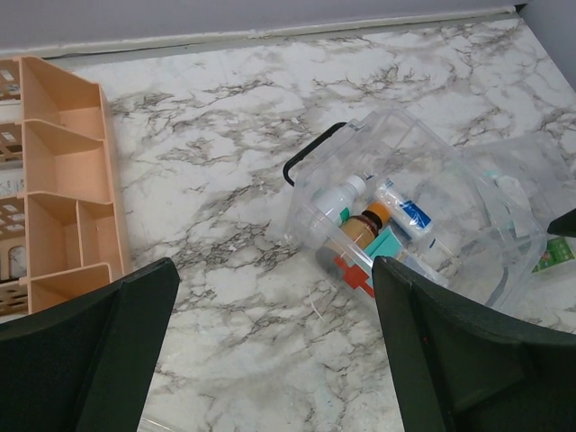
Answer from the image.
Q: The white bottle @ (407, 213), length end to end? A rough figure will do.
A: roughly 8 centimeters
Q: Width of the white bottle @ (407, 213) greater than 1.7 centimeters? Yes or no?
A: yes
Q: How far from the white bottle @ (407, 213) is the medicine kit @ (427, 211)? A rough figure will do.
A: roughly 6 centimeters
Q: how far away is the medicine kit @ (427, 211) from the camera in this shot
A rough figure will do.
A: roughly 47 centimeters
